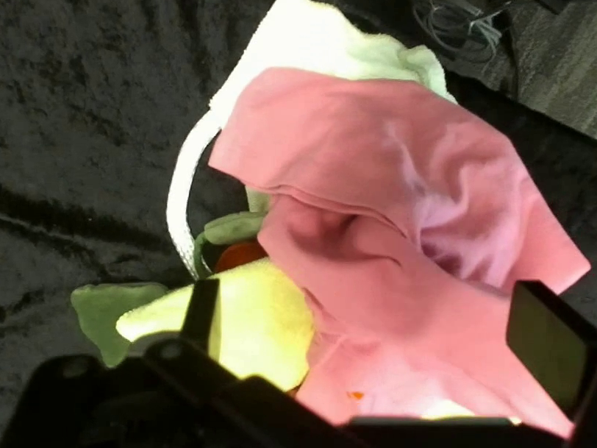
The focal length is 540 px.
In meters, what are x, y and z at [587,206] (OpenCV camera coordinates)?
(0.203, -0.012, 0.393)

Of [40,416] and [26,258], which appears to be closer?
[40,416]

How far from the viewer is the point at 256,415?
0.09m

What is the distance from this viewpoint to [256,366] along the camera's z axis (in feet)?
0.89

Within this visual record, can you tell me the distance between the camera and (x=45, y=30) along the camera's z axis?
13.48 inches

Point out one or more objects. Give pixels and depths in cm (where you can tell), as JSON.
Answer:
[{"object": "white cord", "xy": [180, 207]}, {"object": "pale cloth", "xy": [307, 44], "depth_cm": 33.7}, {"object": "yellow cloth", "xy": [267, 316], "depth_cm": 27.2}]

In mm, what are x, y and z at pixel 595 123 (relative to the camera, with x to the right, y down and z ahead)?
(676, -229, 1280)

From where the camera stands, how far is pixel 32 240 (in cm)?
37.7

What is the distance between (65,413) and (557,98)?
135.9cm

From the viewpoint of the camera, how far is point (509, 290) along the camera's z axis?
0.29 meters

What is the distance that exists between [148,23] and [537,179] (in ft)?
0.93

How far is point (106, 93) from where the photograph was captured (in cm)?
35.5

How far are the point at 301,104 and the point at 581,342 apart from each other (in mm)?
210

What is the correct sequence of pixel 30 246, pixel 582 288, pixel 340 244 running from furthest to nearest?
pixel 582 288, pixel 30 246, pixel 340 244

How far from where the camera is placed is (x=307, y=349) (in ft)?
0.90

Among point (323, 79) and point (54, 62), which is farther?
point (54, 62)

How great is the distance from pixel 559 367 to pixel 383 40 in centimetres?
25.6

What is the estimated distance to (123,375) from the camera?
4.42 inches
